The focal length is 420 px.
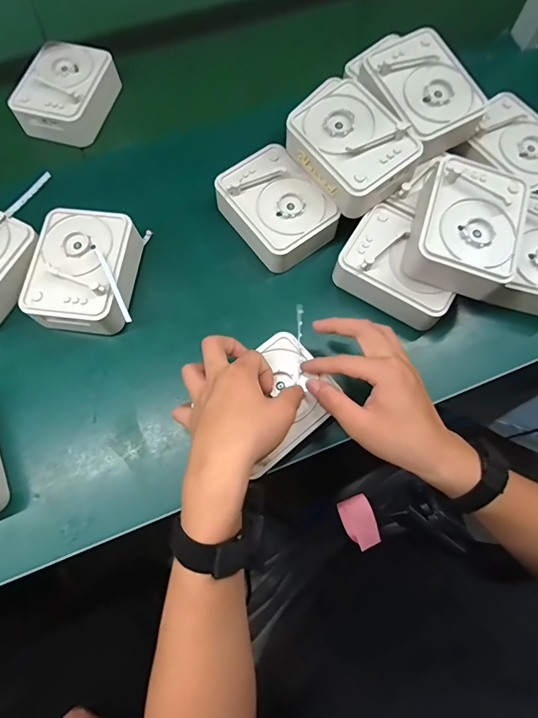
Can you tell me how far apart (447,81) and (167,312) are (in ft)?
1.298

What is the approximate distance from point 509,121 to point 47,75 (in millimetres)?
574

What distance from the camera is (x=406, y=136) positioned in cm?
43.3

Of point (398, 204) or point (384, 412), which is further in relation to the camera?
point (398, 204)

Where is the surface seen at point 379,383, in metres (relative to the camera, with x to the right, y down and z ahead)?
(0.091, 0.020, 0.347)

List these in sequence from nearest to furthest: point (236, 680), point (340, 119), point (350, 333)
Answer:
point (236, 680), point (350, 333), point (340, 119)

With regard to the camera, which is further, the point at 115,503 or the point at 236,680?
the point at 115,503

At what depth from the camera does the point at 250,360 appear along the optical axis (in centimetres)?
36.8

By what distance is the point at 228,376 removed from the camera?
1.140 ft

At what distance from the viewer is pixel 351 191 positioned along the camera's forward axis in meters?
0.424

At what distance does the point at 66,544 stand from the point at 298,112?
0.496m

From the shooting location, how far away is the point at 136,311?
481mm

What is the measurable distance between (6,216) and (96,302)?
0.148 m

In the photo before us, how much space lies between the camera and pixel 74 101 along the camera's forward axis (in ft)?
1.702

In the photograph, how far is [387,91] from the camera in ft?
1.472

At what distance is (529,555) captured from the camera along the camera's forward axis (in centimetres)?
36.2

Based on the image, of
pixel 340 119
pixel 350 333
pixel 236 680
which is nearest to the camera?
pixel 236 680

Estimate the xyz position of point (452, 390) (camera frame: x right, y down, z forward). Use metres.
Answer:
(0.222, 0.038, 0.504)

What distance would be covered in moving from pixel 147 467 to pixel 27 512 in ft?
0.400

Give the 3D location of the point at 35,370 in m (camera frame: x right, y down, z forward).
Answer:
(-0.252, 0.012, 0.451)

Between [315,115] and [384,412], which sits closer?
[384,412]

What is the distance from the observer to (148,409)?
1.445 feet

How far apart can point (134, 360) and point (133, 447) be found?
9.6 cm
